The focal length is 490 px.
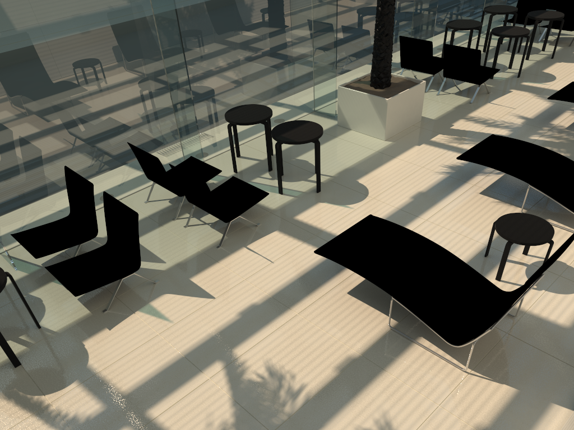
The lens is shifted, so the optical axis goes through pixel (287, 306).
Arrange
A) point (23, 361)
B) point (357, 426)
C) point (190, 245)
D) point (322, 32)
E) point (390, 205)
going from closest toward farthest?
point (357, 426)
point (23, 361)
point (190, 245)
point (390, 205)
point (322, 32)

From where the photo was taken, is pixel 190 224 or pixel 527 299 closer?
pixel 527 299

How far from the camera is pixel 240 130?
7823 mm

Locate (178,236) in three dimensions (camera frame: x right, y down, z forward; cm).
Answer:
(-136, -87, 611)

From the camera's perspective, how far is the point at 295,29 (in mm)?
7678

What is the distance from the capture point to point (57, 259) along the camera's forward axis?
589 cm

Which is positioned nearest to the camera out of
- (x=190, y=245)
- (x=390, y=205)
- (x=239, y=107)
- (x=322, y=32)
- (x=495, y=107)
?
(x=190, y=245)

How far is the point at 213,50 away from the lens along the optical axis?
22.4ft

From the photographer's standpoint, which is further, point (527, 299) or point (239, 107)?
point (239, 107)

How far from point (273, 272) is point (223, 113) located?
333 centimetres

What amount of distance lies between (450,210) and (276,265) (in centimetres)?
240

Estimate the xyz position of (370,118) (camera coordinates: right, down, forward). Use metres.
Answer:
(1.33, -2.97, 7.73)

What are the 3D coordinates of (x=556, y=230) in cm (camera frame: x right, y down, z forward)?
(317, -89, 574)

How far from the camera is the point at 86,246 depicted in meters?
6.07

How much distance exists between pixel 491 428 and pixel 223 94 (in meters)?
5.93

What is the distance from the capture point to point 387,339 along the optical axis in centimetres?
462

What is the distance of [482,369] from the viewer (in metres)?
4.29

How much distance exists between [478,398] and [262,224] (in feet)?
11.1

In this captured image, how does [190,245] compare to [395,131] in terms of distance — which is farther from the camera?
[395,131]

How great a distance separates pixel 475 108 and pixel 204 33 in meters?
4.79

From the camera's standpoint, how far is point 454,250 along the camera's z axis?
557 cm

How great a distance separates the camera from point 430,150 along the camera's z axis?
7.42 meters

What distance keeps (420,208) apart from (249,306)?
107 inches
